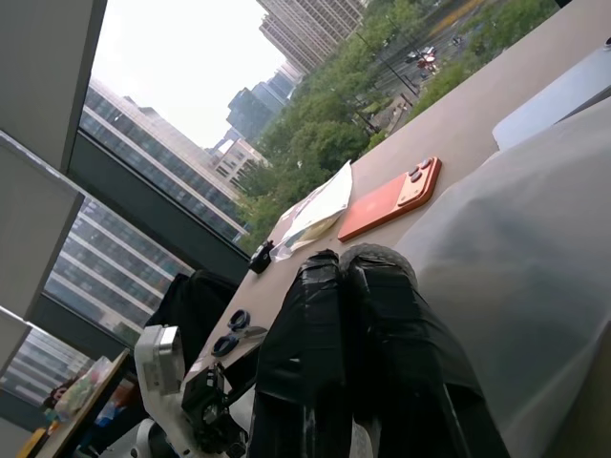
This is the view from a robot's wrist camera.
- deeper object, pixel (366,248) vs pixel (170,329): pixel (170,329)
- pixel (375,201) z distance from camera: 52.4 cm
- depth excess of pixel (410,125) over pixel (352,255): 57.0 cm
